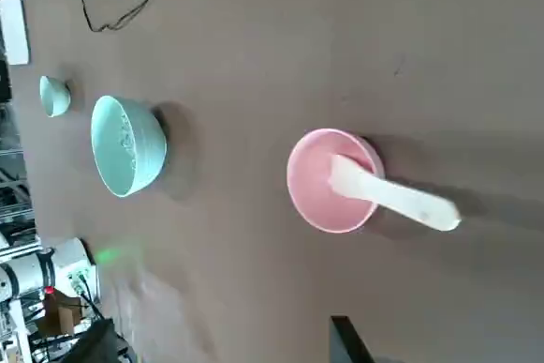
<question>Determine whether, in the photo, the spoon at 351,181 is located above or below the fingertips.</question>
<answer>The spoon at 351,181 appears above the fingertips in the photo.</answer>
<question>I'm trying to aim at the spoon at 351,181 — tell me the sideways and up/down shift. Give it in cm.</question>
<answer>13.0 cm to the right and 3.4 cm up, roughly.</answer>
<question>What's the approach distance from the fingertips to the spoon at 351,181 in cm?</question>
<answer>26.9 cm or so.</answer>
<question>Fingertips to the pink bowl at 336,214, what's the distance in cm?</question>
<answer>The gap is 30.8 cm.</answer>
